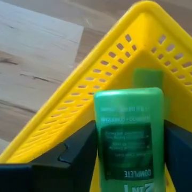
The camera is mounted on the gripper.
Query: What's the fingertip-to-target distance if the target is the green bottle at <128, 139>? Answer in millimeters.
Result: ~23 millimeters
